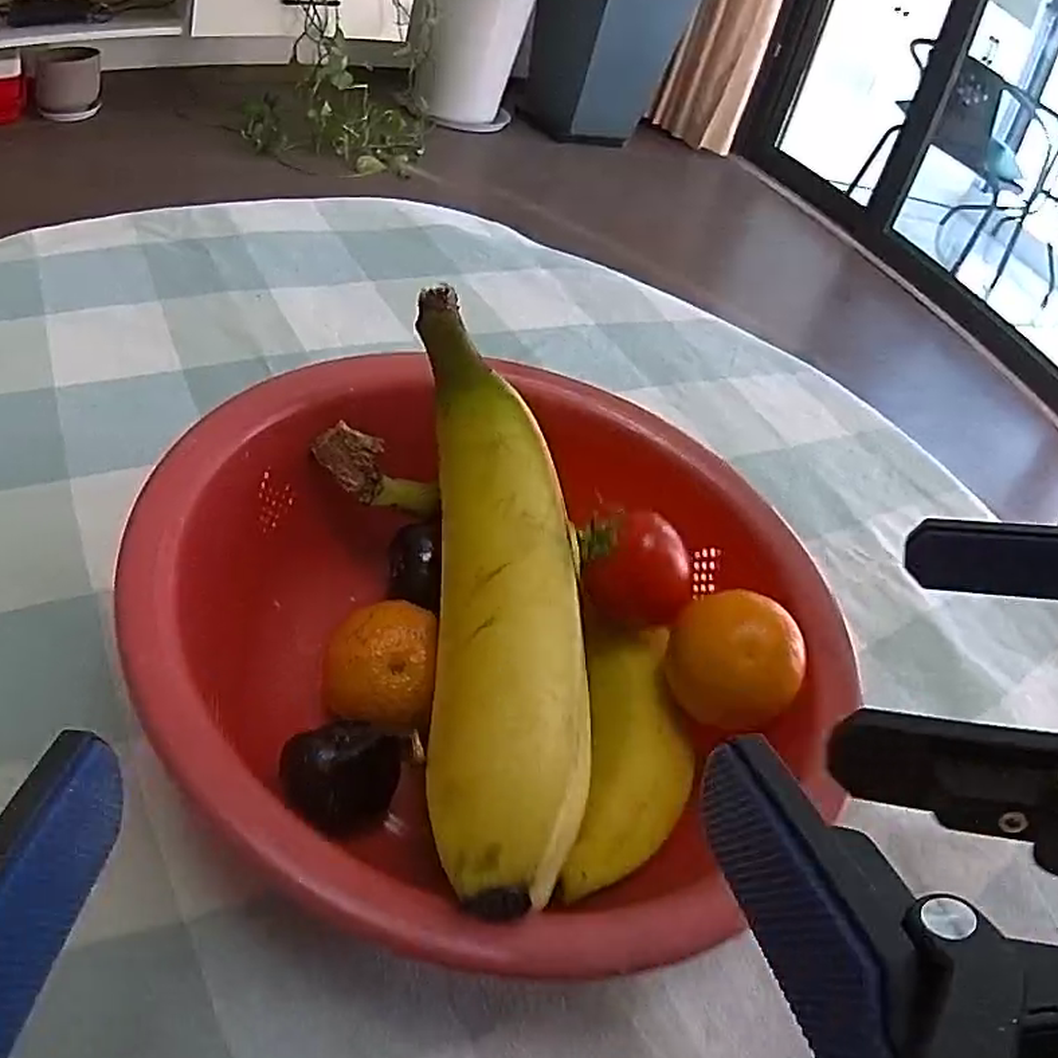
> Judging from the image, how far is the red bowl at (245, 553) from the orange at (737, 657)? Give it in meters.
I get 0.138 meters.
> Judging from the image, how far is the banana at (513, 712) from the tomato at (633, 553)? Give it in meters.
I get 0.075 meters.
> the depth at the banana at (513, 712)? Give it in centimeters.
The depth is 16.7 centimeters.
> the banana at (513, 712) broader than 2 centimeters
Yes
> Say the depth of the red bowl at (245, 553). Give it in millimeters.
Looks like 234 millimeters.
